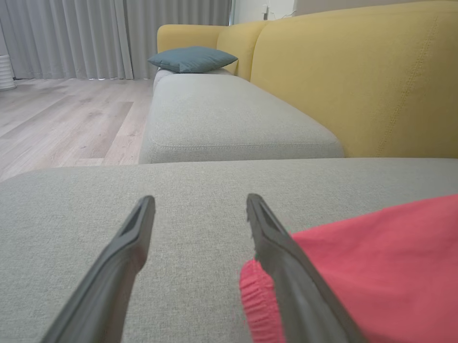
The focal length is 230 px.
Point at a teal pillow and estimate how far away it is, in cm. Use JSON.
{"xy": [193, 58], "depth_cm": 153.0}
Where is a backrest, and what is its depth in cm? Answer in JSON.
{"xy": [389, 70], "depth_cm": 53.9}
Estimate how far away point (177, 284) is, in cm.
20.4
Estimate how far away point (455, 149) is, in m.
0.60
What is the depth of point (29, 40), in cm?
302.3
